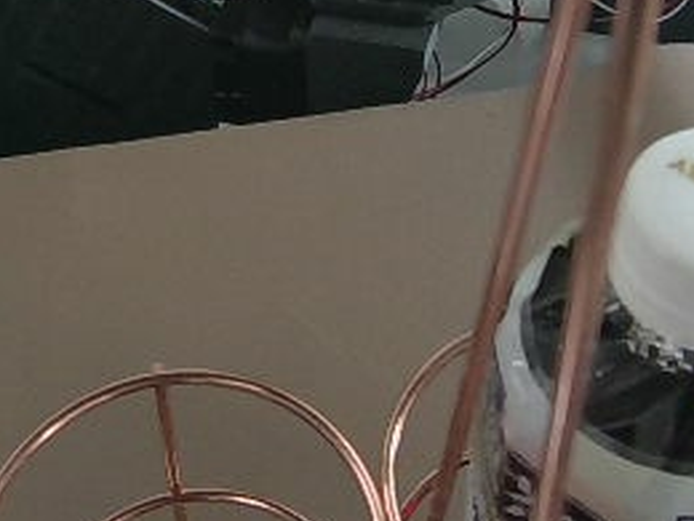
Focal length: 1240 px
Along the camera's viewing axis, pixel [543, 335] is 21 cm out.
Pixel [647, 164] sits 19 cm from the camera.
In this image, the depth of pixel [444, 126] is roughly 49 cm.
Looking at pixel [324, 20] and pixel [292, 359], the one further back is pixel [324, 20].
